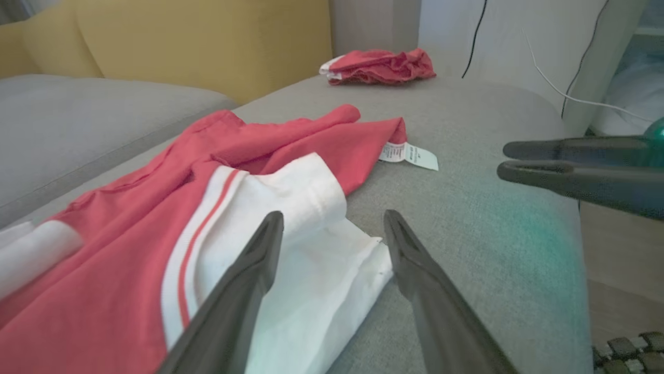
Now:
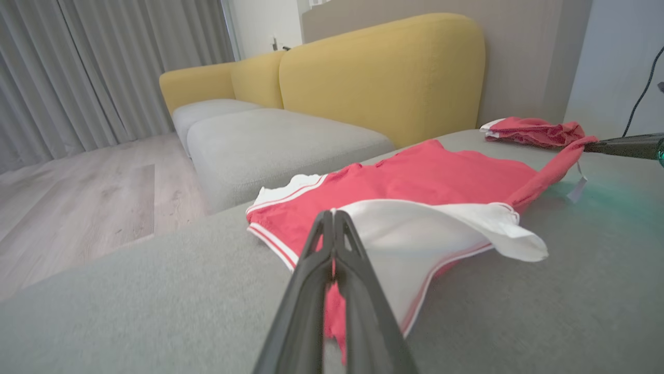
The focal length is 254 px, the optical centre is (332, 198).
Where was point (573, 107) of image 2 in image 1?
[422, 39]
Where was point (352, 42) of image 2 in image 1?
out of view
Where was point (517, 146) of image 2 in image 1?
[363, 88]
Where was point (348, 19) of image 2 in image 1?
out of view
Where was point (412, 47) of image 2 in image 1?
out of view
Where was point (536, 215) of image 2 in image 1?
[375, 187]
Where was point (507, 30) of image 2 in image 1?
out of view
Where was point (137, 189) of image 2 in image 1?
out of view
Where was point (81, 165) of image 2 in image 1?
out of view
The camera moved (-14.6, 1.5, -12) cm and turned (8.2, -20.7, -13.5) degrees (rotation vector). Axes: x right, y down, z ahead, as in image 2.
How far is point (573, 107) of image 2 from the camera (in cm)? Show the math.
Match in image 1: (422, 39)
Lens distortion: too large to triangulate
Depth by eye ≈ 80.2 cm
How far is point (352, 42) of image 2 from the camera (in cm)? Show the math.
Match in image 1: out of view, so can't triangulate
Depth by eye ≈ 95.0 cm
